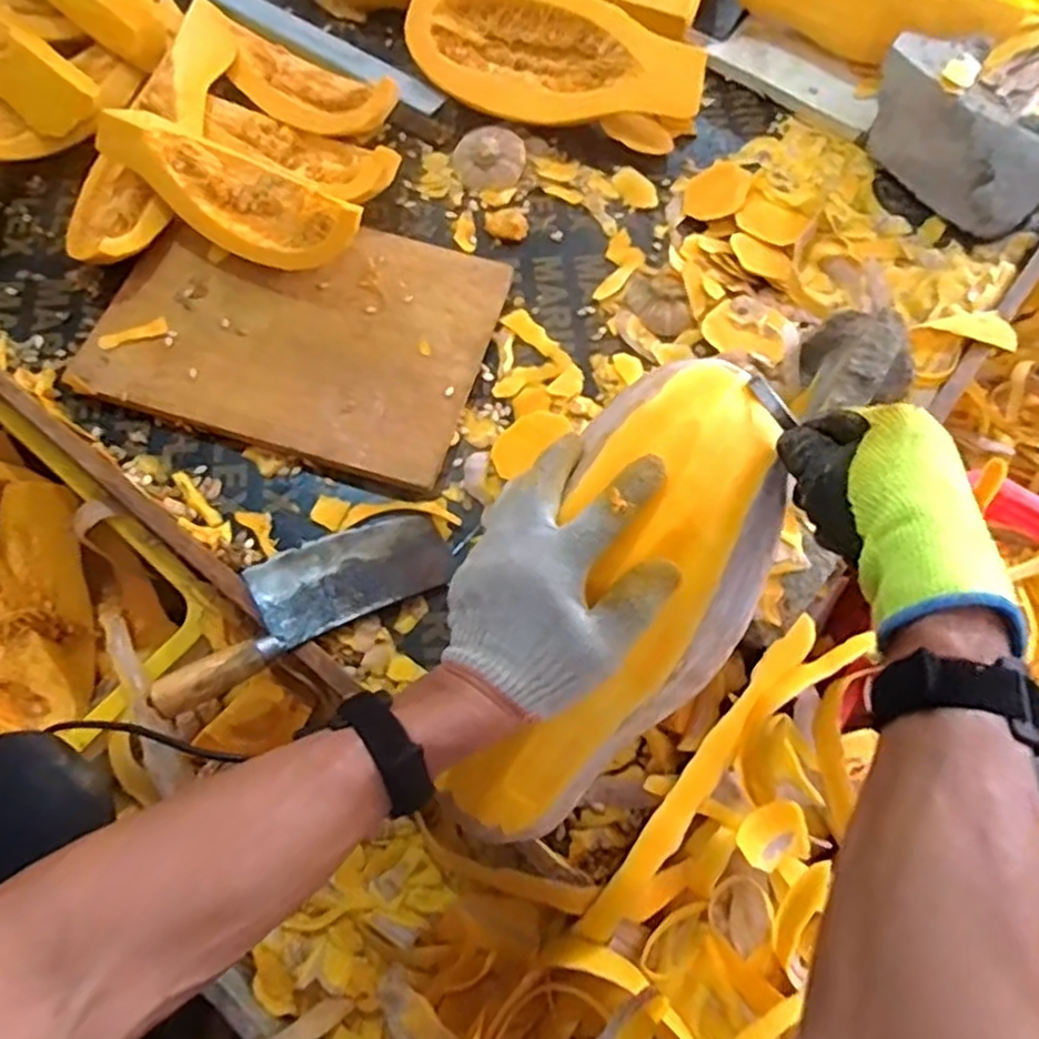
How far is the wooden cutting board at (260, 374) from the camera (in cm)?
75.1
